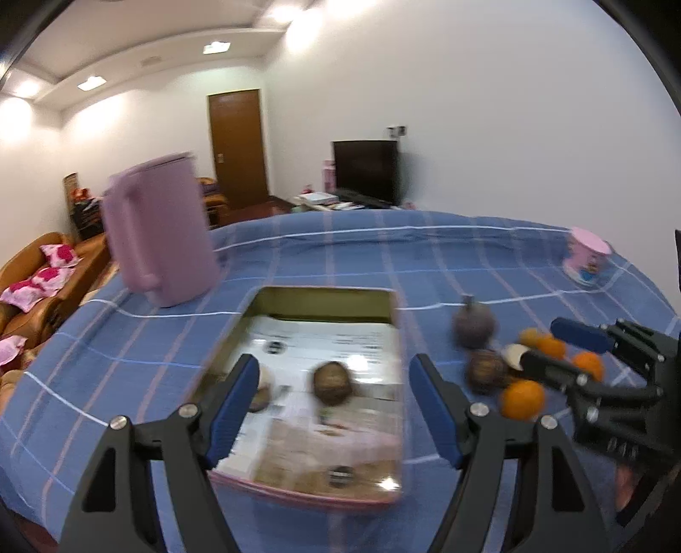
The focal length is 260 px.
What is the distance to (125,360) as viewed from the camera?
9.10 inches

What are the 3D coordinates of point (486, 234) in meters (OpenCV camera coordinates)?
(0.279, -0.103, 0.408)

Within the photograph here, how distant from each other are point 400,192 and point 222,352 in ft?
5.79

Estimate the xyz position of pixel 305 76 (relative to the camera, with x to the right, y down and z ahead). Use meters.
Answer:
(-0.311, -2.395, 2.161)

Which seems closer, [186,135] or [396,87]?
[396,87]

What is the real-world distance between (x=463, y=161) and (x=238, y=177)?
3.64 meters

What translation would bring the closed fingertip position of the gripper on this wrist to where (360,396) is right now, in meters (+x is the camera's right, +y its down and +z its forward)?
(0.023, 0.053, 0.073)

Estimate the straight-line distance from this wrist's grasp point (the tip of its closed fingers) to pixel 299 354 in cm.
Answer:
12.7

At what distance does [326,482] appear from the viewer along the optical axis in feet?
0.46

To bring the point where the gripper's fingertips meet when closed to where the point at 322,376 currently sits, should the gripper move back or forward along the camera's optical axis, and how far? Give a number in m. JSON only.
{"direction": "forward", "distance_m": 0.066}

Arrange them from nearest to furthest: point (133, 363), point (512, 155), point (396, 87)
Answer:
1. point (133, 363)
2. point (512, 155)
3. point (396, 87)

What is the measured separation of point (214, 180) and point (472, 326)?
4.31 metres

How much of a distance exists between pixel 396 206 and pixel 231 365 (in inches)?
63.78

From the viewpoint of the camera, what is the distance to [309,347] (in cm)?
25.8

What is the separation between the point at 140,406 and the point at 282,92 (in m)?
3.83

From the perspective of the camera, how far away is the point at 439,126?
1.20 metres

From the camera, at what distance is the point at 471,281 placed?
350mm

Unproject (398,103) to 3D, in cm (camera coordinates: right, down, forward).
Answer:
(43.7, -126.6, 138.1)

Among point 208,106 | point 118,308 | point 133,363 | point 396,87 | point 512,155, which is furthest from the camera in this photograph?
point 208,106

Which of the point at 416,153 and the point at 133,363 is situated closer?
the point at 133,363

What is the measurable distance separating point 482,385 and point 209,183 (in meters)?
3.77

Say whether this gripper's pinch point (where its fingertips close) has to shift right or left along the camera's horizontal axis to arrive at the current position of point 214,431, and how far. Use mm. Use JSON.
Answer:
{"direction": "left", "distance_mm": 35}

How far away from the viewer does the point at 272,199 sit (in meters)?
4.24

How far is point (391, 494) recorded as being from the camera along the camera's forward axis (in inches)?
5.08

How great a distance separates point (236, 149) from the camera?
11.601 feet

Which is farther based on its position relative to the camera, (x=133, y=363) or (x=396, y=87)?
(x=396, y=87)

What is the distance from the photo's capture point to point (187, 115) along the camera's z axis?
2.83 meters
